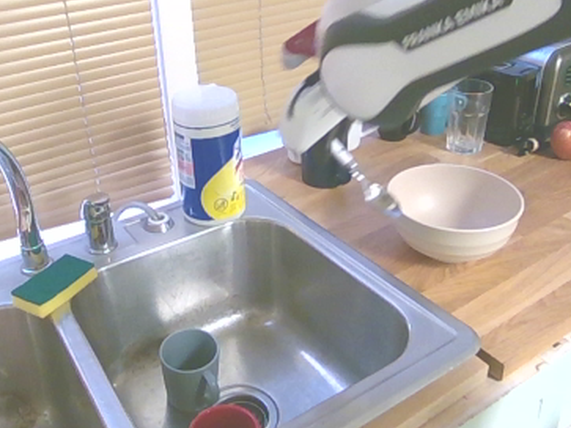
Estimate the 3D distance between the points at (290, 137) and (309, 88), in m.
0.063
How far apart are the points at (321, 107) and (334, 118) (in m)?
0.053
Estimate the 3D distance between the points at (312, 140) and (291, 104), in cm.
6.9
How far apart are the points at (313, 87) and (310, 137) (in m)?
0.062
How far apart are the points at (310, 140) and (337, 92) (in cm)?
6.1
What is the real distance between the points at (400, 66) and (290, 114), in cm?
17.7
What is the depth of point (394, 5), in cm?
52.5
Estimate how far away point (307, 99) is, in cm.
63.5
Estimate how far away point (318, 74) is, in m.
0.634
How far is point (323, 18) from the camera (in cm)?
62.0
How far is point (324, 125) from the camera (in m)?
0.676
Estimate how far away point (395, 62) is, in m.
0.472
